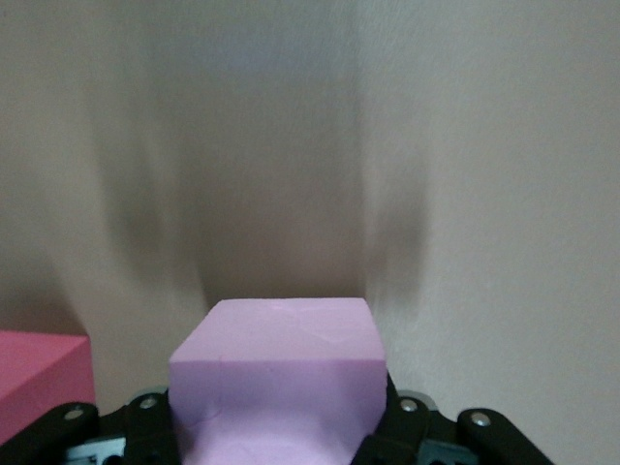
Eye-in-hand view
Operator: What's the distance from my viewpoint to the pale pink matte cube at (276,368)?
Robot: 10.4cm
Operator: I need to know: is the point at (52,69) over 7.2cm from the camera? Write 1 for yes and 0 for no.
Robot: 1
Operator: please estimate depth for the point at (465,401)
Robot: 18.2cm
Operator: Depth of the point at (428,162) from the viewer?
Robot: 16.0cm
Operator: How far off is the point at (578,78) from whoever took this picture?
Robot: 15.0cm
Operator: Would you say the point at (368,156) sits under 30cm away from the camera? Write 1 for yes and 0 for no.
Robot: 1
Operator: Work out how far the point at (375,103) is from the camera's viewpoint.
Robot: 15.7cm
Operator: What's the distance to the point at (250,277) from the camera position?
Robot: 17.6cm
